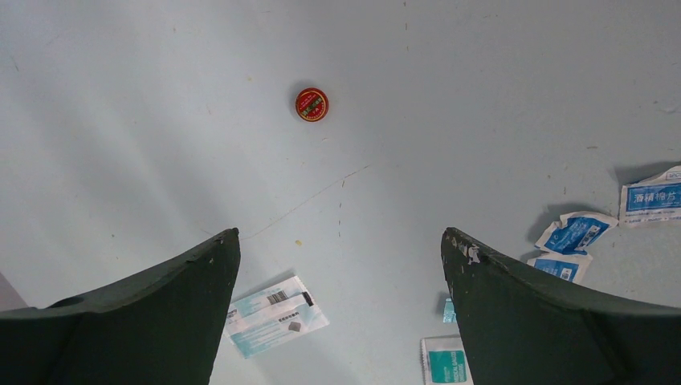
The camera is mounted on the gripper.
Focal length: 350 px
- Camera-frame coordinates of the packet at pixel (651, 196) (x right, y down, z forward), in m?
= (0.238, 0.003, 0.264)
